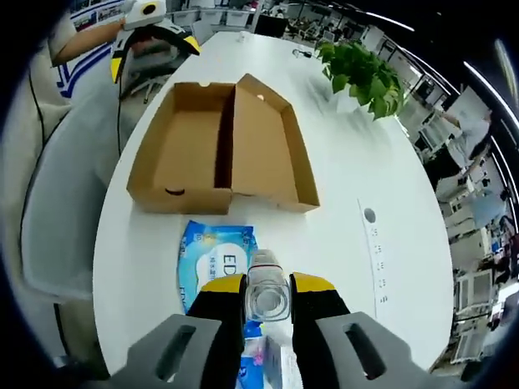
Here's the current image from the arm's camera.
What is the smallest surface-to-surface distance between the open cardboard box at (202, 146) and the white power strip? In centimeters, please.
14.5cm
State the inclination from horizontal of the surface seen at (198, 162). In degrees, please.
0 deg
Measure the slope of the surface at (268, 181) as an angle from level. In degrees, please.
30 deg
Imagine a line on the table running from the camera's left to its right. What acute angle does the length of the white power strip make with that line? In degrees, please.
87 deg
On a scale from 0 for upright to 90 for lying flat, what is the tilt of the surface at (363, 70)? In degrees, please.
6 deg
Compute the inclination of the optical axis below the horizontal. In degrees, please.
60 deg
